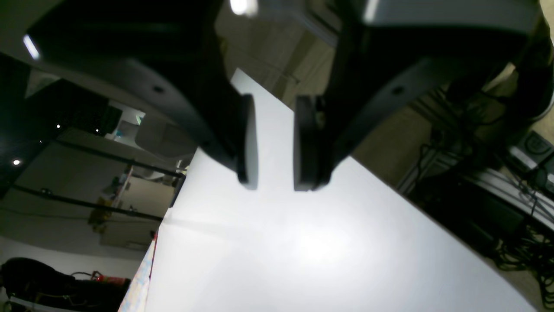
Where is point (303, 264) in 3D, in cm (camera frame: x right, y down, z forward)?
(2.9, 12.1, 25.9)

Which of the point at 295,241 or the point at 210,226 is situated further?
the point at 210,226

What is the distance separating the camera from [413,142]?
3.284 feet

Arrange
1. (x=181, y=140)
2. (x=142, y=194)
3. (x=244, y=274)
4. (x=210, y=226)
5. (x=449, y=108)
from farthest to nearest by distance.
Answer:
(x=142, y=194) > (x=181, y=140) > (x=449, y=108) > (x=210, y=226) > (x=244, y=274)

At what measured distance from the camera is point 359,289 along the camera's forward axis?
0.196 m

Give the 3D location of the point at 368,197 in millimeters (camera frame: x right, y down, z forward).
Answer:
(86, 39, 219)

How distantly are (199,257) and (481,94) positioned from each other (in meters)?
1.036

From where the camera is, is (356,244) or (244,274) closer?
(356,244)

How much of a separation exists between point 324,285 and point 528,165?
791 millimetres

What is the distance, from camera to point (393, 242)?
0.611ft

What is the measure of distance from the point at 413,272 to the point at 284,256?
15.7 cm

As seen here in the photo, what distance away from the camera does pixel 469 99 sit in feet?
2.735

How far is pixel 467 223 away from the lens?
73.4 cm

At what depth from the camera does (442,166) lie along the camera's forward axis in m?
0.835

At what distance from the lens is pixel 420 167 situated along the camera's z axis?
2.969 feet

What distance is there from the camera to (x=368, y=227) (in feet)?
0.683

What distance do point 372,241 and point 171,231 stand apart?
2.759 feet

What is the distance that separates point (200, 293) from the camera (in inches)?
17.95

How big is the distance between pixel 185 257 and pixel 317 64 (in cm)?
184.0

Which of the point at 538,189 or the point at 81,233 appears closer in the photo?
the point at 538,189

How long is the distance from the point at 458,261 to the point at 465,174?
0.798 meters

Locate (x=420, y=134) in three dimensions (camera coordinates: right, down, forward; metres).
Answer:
(0.604, -0.092, 0.993)

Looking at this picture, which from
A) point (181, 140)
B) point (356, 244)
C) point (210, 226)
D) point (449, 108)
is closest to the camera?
point (356, 244)
